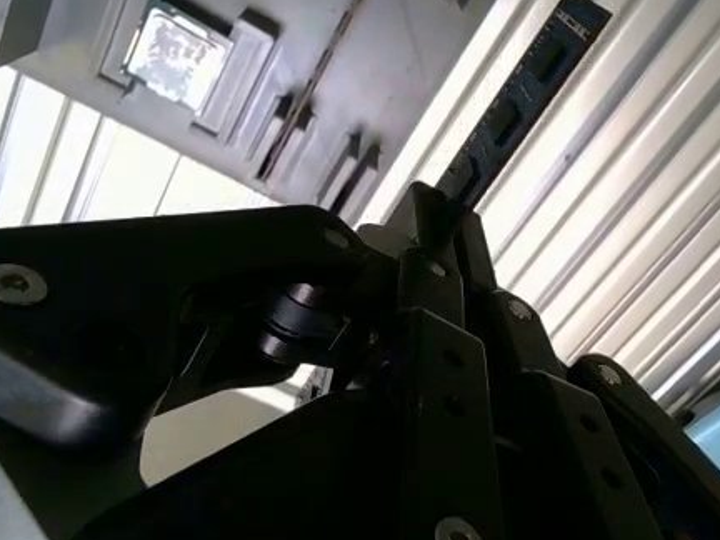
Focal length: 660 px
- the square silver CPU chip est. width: 3.7 centimeters.
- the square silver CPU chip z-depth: 27.4 centimeters.
